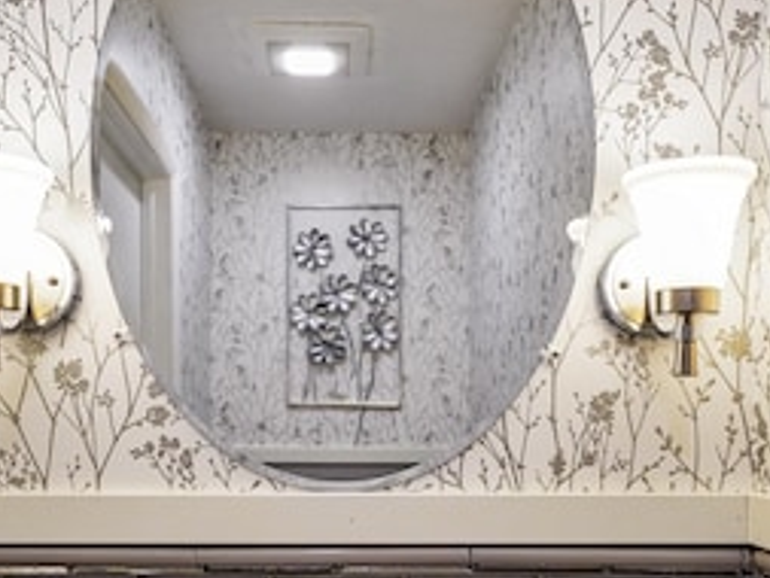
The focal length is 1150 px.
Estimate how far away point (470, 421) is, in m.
1.202
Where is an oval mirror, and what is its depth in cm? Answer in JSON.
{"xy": [345, 147], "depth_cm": 120.3}
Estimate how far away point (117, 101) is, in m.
1.202
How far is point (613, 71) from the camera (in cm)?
119.7
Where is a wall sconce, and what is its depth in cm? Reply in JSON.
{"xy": [677, 247], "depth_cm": 110.7}
